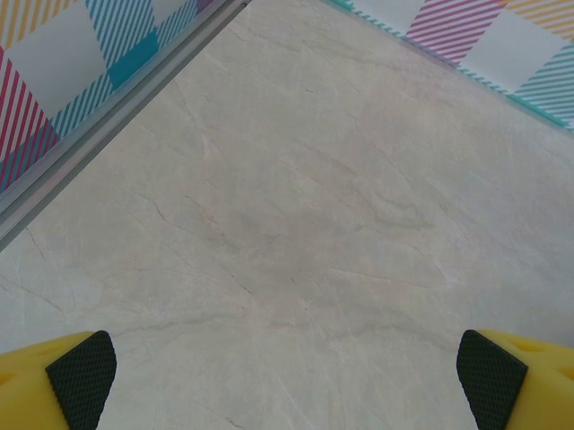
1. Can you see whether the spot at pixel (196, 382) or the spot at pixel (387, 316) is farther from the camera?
the spot at pixel (387, 316)
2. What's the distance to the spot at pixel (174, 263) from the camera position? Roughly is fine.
310mm
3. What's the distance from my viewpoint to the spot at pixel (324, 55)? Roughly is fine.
447mm
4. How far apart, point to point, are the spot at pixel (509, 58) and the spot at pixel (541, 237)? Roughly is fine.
244mm
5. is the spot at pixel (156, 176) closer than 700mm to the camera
yes
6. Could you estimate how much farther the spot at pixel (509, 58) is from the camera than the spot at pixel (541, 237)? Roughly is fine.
68mm
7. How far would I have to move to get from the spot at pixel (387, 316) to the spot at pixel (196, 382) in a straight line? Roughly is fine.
177mm
